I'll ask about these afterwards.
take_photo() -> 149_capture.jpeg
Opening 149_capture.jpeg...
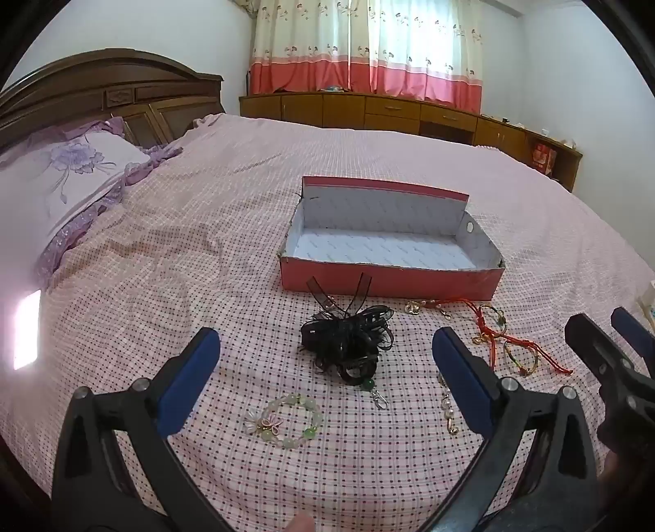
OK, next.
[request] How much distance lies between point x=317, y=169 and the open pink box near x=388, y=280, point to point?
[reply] Looks like 45.7cm.
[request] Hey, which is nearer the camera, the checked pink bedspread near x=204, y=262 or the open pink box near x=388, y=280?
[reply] The open pink box is closer.
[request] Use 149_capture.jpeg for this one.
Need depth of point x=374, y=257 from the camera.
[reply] Around 32.3cm.
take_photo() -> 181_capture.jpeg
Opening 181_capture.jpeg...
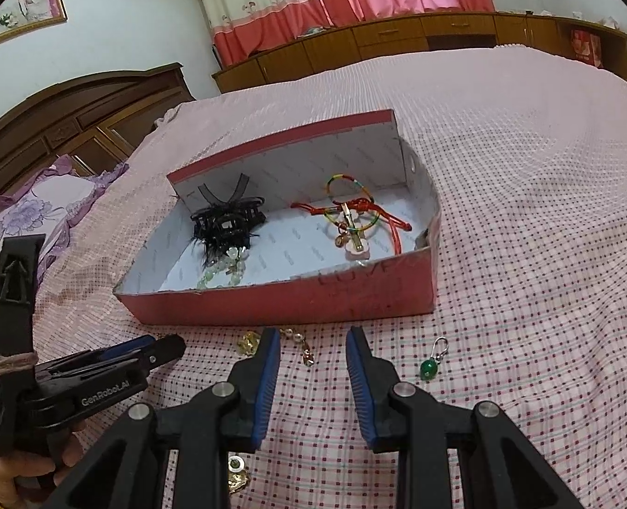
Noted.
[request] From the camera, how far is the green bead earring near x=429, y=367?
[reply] Roughly 12.8cm from the viewpoint.
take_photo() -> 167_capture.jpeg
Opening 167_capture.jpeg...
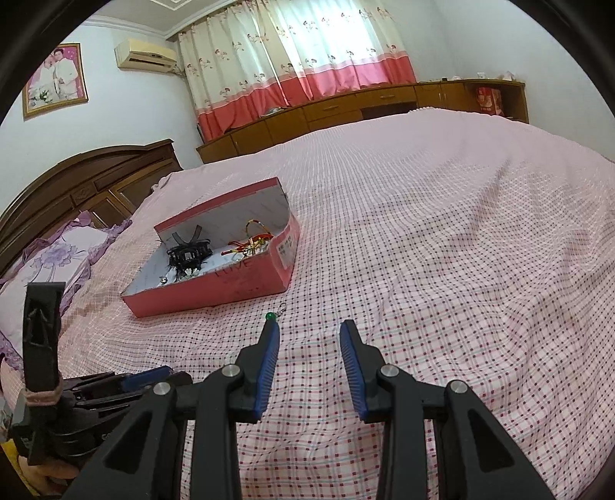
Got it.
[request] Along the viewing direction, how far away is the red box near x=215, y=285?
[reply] Maybe 23.5cm.
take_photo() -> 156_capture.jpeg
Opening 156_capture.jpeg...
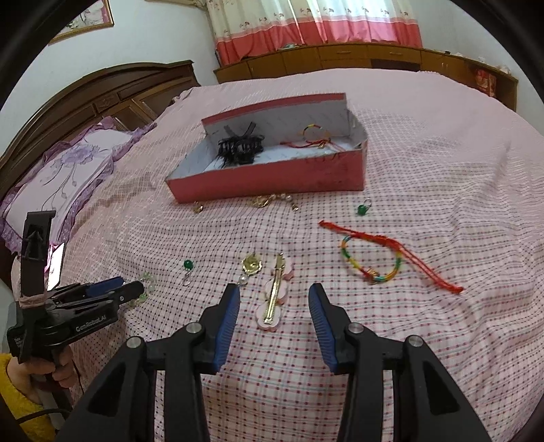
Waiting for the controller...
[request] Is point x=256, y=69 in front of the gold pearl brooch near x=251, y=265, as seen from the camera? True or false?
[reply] false
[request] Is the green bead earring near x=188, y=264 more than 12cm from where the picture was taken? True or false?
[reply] true
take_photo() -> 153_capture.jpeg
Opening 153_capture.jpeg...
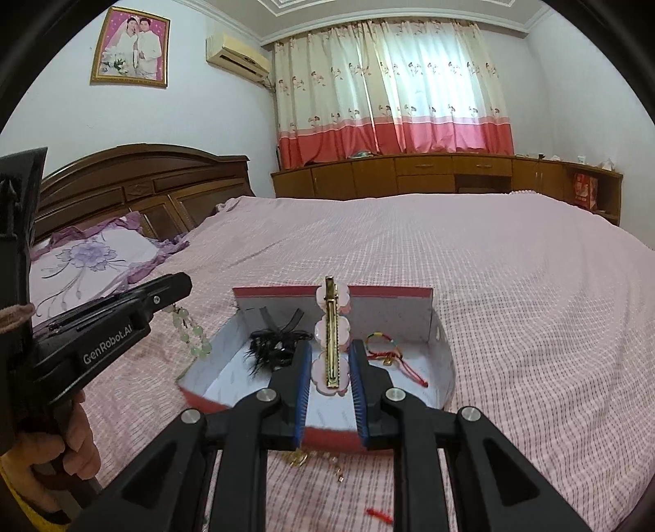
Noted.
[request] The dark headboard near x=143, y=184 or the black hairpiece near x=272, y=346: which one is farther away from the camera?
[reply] Looks like the dark headboard.
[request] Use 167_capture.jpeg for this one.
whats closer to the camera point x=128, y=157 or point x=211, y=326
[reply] That's point x=211, y=326.
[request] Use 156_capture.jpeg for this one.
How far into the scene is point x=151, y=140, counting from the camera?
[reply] Point x=151, y=140 sits about 61.6cm away.
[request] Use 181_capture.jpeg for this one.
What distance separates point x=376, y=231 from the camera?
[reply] Its depth is about 22.4cm.
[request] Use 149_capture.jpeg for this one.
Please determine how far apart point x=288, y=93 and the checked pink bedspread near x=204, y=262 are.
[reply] About 215.6cm.
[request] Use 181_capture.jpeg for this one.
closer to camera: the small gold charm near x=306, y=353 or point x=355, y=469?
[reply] point x=355, y=469
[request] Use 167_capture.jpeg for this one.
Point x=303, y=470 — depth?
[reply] Close to 8.9cm.
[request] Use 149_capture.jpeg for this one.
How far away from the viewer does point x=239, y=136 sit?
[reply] 89.7cm or so.
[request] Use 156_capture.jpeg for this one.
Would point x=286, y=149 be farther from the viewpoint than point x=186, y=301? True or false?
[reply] true
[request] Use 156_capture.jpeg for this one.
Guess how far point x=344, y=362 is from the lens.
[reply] 6.4cm from the camera.
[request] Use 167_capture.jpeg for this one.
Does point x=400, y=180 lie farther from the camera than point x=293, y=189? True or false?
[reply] false
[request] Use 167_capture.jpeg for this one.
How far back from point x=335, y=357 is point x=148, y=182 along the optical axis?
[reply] The gap is 104.9cm.
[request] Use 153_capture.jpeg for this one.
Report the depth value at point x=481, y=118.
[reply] 168.0cm or so.
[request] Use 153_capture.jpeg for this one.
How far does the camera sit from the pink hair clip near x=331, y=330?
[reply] 12.2cm, roughly.
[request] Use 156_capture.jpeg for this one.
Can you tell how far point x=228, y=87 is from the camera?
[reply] Roughly 98.4cm from the viewpoint.
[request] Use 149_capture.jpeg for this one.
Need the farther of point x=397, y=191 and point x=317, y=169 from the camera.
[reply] That's point x=317, y=169.
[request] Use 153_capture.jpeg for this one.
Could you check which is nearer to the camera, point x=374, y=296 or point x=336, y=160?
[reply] That's point x=374, y=296.
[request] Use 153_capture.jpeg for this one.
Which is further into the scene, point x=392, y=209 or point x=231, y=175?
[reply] The farther one is point x=231, y=175.
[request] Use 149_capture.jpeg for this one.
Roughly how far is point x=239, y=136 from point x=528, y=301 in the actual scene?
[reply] That's roughly 105.7cm.
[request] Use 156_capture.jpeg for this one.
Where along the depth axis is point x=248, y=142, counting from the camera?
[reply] The depth is 31.3cm.
